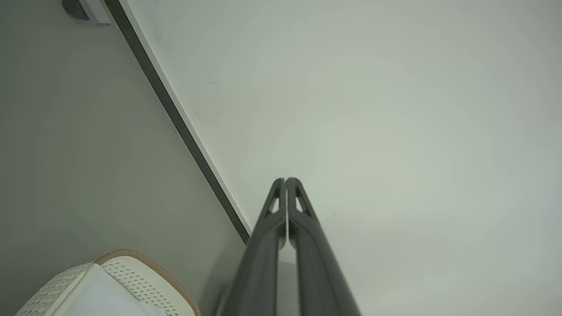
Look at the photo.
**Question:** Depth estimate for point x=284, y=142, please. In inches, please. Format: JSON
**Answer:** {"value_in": 29.5}

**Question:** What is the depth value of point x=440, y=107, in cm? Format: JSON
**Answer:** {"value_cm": 64.0}

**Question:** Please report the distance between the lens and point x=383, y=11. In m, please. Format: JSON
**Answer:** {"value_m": 0.543}

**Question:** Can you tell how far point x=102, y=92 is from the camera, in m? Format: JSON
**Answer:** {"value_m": 0.528}

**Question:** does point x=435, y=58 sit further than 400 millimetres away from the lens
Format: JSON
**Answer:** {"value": true}

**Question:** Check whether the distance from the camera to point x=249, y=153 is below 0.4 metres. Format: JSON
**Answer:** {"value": false}

